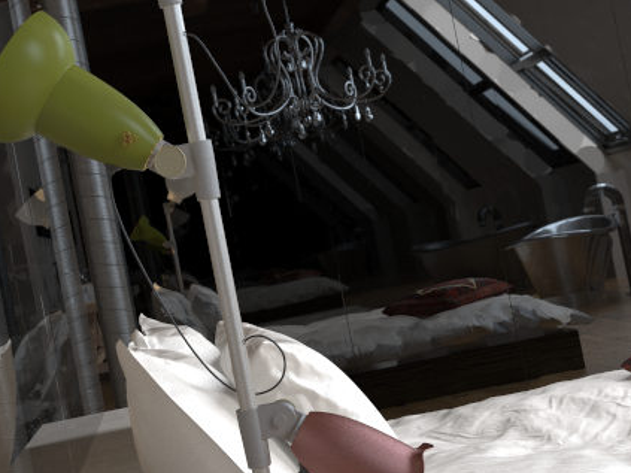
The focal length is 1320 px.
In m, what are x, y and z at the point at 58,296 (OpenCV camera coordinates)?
(-0.66, 0.15, 3.37)

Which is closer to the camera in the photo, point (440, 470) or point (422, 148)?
point (440, 470)

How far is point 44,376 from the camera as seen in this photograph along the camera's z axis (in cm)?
267

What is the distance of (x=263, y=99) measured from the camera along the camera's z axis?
17.3 feet

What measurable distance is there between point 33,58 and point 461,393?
3.96 meters

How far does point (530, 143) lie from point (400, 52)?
0.64m

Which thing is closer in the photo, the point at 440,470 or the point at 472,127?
the point at 440,470

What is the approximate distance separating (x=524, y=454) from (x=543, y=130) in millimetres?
2732

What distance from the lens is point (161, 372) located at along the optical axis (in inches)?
83.3

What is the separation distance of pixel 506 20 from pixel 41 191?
103 inches

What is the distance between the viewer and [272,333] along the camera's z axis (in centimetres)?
270

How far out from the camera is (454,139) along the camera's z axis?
5.37m

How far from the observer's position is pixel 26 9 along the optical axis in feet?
13.5

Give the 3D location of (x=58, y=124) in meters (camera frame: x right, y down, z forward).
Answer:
(-0.32, -0.14, 1.64)

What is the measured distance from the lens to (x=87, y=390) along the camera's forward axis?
12.2 feet

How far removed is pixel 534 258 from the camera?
540 cm

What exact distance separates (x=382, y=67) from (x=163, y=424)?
3431 mm

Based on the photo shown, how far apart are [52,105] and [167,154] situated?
0.51ft

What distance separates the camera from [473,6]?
17.7ft

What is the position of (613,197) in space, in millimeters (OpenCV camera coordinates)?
(1208, -160, 5439)

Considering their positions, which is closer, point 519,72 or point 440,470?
point 440,470
